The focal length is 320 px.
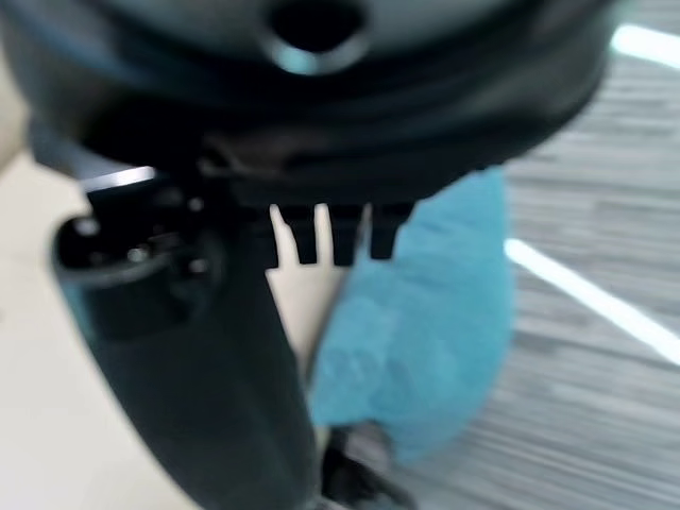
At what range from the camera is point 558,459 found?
0.500 meters

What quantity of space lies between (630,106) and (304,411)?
102.6cm

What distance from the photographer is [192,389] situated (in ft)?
0.267

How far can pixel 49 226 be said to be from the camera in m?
0.429

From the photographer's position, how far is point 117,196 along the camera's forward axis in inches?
2.50

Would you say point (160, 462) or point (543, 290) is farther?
point (543, 290)

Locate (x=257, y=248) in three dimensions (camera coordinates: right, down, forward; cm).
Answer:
(-2.2, -0.5, 8.5)

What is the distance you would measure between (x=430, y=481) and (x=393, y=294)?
0.401 metres

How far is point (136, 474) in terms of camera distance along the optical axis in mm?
248

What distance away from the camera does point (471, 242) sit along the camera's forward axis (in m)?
0.347

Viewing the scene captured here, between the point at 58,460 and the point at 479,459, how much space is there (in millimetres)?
553

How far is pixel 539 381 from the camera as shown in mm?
553

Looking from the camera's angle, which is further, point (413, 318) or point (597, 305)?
point (597, 305)

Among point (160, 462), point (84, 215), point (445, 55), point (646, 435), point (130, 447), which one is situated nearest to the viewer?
point (445, 55)

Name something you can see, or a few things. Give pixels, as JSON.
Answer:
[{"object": "blue cushion", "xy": [425, 329]}]

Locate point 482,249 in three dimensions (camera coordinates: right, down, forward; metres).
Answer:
(0.159, -0.018, 0.356)

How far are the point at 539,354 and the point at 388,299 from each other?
1.383 ft

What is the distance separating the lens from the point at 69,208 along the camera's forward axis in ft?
1.433
